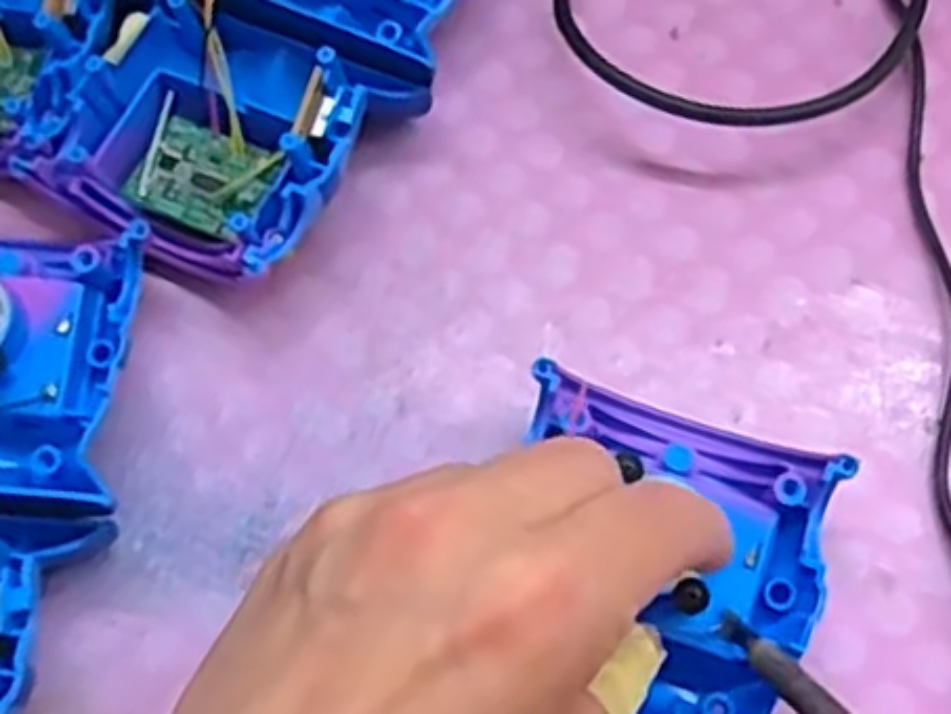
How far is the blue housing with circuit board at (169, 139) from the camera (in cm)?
37.6
